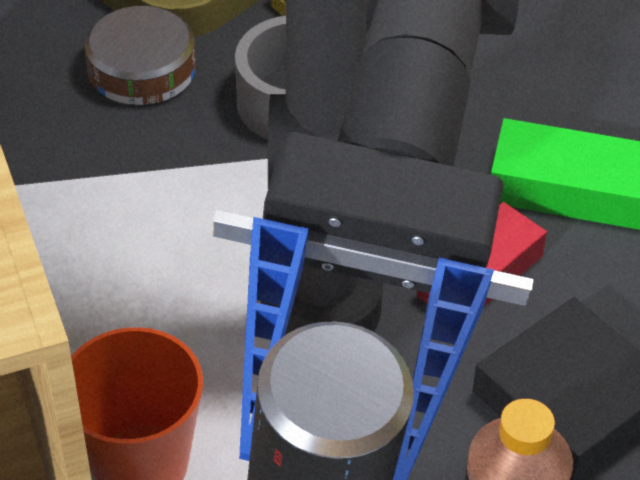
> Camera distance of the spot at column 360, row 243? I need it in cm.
66cm.
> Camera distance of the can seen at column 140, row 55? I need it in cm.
126cm.
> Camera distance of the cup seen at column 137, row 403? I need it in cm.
106cm.
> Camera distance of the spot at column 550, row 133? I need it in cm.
121cm.
